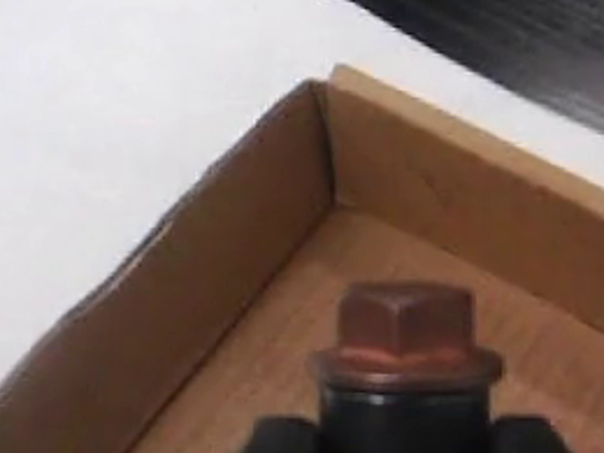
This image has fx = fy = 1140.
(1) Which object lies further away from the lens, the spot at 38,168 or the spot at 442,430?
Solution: the spot at 38,168
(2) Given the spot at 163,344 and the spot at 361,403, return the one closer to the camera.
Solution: the spot at 361,403
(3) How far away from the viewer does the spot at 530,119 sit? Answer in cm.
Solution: 24.2 cm
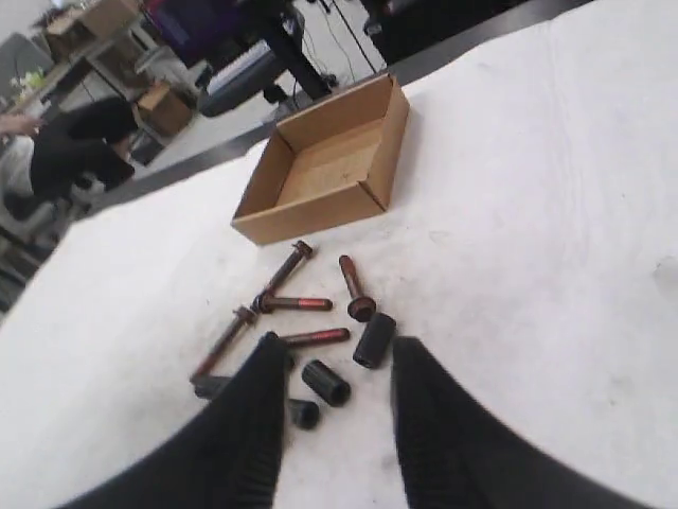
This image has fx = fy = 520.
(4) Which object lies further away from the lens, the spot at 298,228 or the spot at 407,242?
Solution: the spot at 298,228
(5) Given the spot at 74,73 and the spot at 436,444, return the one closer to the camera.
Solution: the spot at 436,444
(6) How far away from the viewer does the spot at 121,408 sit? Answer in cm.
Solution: 45.8 cm
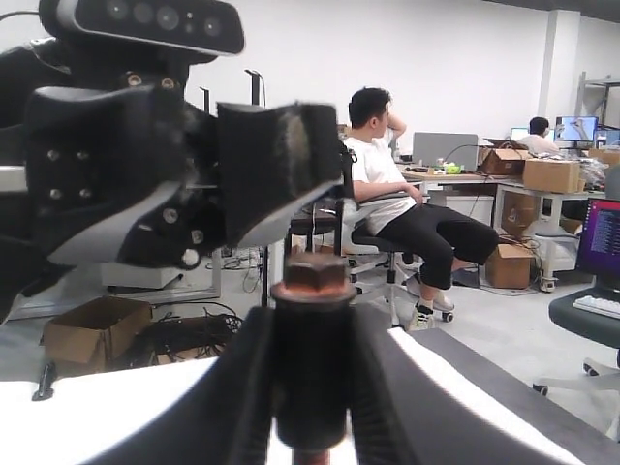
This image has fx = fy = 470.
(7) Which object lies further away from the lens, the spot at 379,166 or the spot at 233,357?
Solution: the spot at 379,166
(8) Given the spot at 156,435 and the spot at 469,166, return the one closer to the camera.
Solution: the spot at 156,435
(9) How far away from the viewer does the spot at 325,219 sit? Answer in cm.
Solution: 219.4 cm
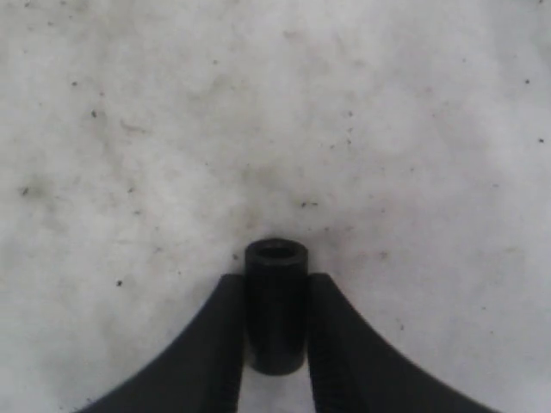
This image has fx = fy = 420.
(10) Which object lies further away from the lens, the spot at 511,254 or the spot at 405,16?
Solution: the spot at 511,254
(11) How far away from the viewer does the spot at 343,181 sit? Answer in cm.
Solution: 12.3 cm
